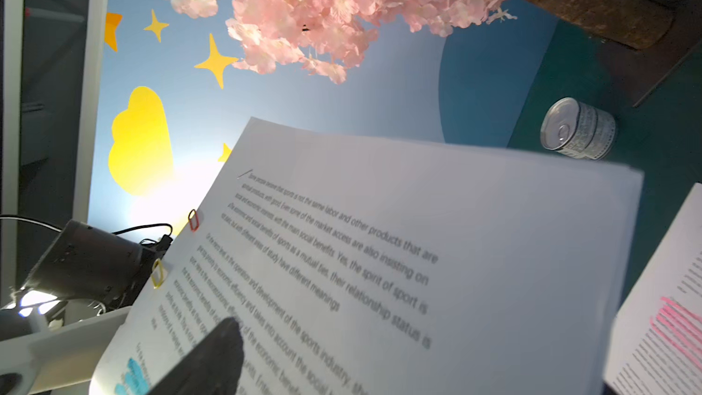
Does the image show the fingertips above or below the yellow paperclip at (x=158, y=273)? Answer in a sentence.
In the image, the fingertips are below the yellow paperclip at (x=158, y=273).
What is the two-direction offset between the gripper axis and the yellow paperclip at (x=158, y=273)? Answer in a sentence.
It's 13.7 cm left and 6.3 cm down.
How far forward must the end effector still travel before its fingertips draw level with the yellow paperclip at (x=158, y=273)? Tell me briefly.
Around 8.5 cm to go.
